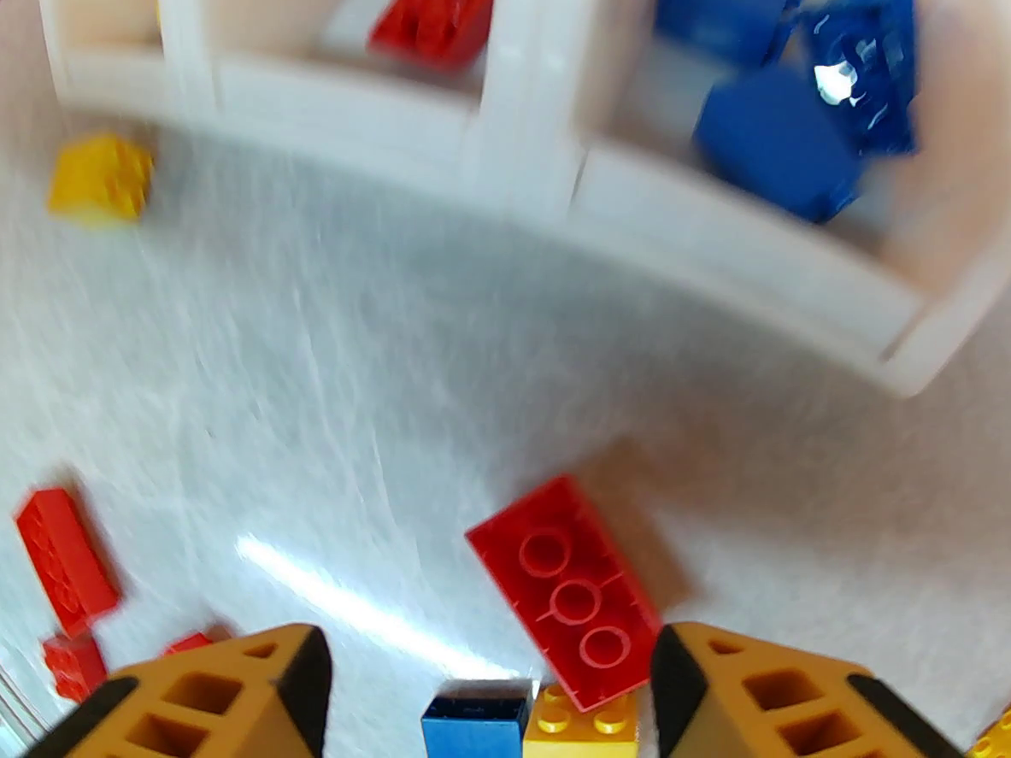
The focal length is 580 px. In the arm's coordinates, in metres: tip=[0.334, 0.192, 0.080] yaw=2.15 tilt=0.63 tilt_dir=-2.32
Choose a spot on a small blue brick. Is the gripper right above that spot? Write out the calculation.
Small blue brick: pixel (475, 725)
Going straight down, the gripper lands at: (521, 565)
Gap right in the image ≈ -0.014 m
Gap up in the image ≈ -0.056 m
Image right, in the arm's axes = (cos(yaw), sin(yaw)) = (cos(2.15), sin(2.15)) = (-0.547, 0.837)
Image up, in the arm's axes = (-sin(yaw), cos(yaw)) = (-0.837, -0.547)
Move = gap right × image right + gap up × image up = -0.014 × (-0.547, 0.837) + (-0.056) × (-0.837, -0.547) = (0.055, 0.019) m
New position = tip + move = (0.334, 0.192) + (0.055, 0.019) = (0.389, 0.211) m
Length of the move = √(0.055² + 0.019²) = 0.058 m
Lined up (within 0.02 m)? 0.058 ≥ 0.02, so no
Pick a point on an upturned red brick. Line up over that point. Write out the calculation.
Upturned red brick: pixel (575, 593)
Going straight down, the gripper lands at: (521, 565)
Gap right in the image ≈ 0.014 m
Gap up in the image ≈ -0.008 m
Image right, in the arm's axes = (cos(yaw), sin(yaw)) = (cos(2.15), sin(2.15)) = (-0.547, 0.837)
Image up, in the arm's axes = (-sin(yaw), cos(yaw)) = (-0.837, -0.547)
Move = gap right × image right + gap up × image up = 0.014 × (-0.547, 0.837) + (-0.008) × (-0.837, -0.547) = (-0.001, 0.016) m
New position = tip + move = (0.334, 0.192) + (-0.001, 0.016) = (0.333, 0.208) m
Length of the move = √((-0.001)² + 0.016²) = 0.016 m
Lined up already (within 0.02 m)? 0.016 < 0.02, so yes
